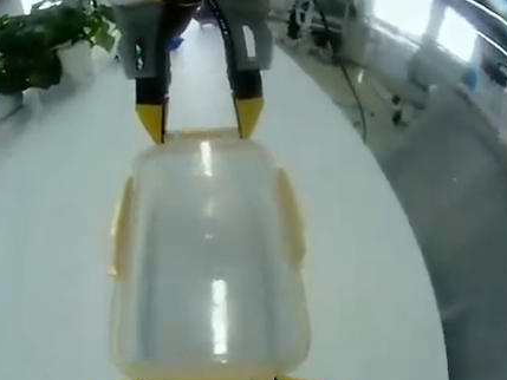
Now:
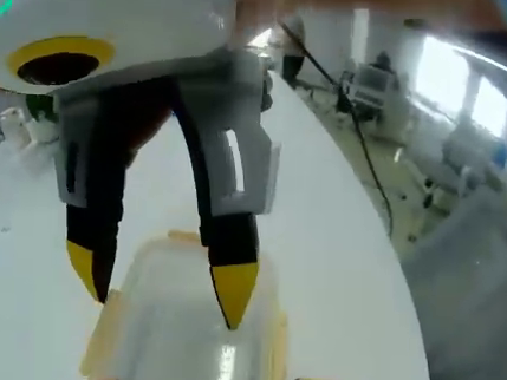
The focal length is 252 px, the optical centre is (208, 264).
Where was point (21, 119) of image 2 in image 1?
out of view
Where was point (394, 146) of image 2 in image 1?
[356, 68]
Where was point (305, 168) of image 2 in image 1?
[271, 84]
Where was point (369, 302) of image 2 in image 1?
[355, 192]
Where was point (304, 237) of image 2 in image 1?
[283, 141]
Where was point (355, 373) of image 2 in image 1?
[357, 254]
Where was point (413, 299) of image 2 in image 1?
[396, 190]
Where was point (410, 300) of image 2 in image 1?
[394, 191]
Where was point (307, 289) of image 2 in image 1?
[296, 184]
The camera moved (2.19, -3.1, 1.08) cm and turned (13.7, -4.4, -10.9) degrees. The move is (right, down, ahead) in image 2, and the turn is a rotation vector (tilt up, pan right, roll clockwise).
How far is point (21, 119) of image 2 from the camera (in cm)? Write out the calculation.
In image 1: out of view, so can't triangulate
Estimated depth ≈ 49.0 cm
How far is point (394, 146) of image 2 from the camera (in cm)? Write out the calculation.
In image 1: (356, 68)
Lens distortion: too large to triangulate
Estimated depth ≈ 235.4 cm
